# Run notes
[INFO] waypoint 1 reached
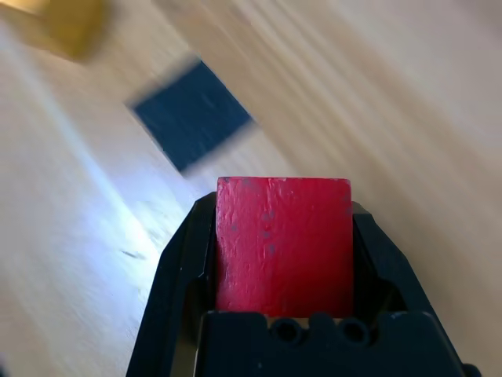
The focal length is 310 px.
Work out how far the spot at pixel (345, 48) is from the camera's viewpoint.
175 millimeters.
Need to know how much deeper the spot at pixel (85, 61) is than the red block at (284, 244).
80 millimeters.
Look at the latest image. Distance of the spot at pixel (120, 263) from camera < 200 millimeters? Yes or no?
Yes.
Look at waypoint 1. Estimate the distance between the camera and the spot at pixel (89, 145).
167 millimeters.
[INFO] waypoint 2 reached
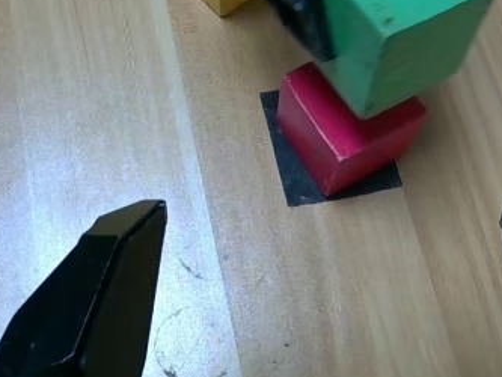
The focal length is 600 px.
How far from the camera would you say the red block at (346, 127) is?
207 millimeters.
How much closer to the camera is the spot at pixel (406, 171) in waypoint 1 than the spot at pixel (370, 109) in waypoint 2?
29 millimeters.
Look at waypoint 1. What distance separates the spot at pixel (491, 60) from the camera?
168 millimeters.
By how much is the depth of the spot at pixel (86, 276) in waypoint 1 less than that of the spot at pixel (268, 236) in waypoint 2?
82 millimeters.
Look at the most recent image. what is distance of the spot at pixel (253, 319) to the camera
220 millimeters.
